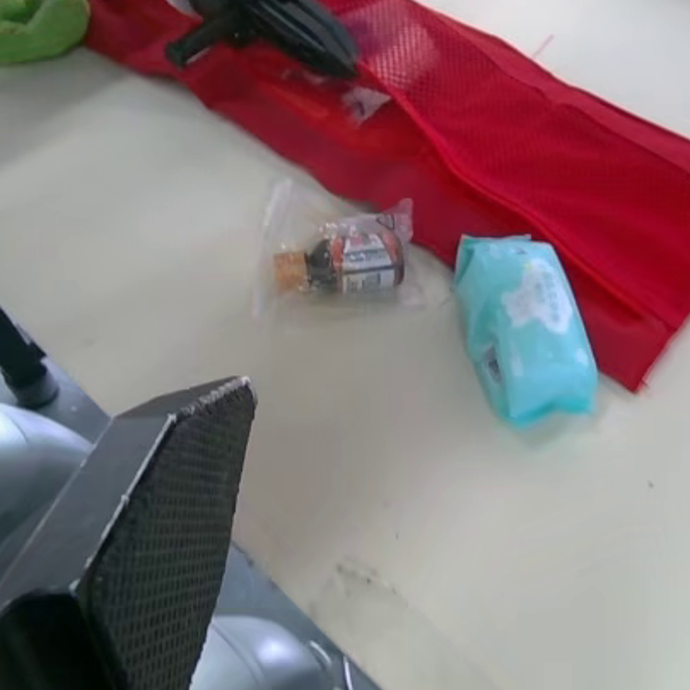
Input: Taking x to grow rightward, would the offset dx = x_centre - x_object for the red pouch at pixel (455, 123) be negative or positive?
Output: Negative.
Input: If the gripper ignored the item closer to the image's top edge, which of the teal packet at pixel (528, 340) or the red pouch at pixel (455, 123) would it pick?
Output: The teal packet.
